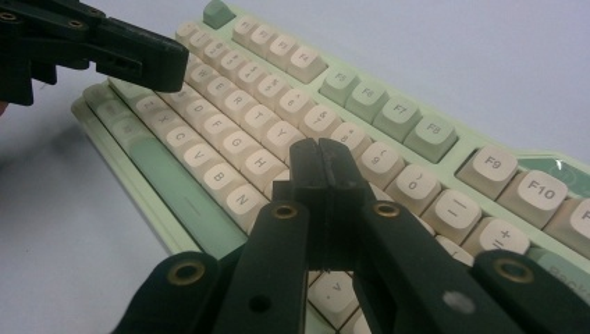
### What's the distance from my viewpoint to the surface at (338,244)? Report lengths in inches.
approximately 3.1 in

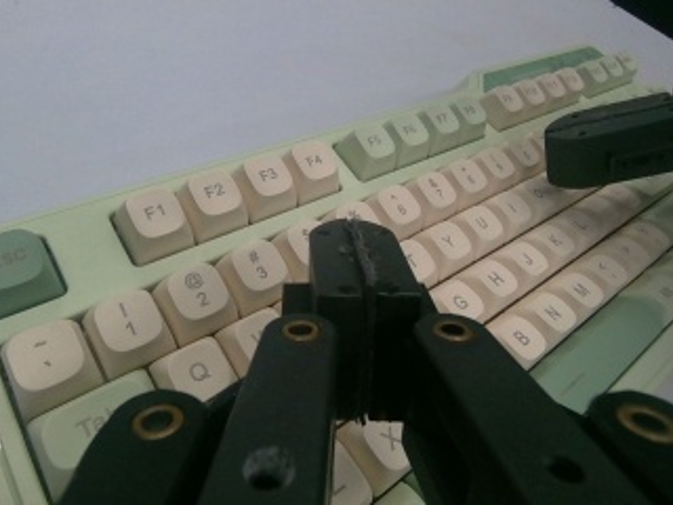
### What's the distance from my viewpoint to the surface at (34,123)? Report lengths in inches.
approximately 7.1 in

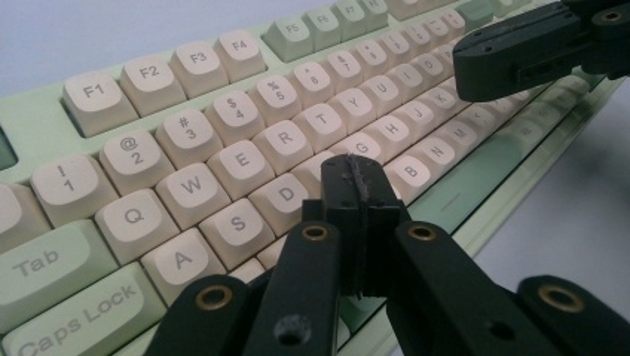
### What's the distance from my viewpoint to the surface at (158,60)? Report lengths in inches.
approximately 4.6 in

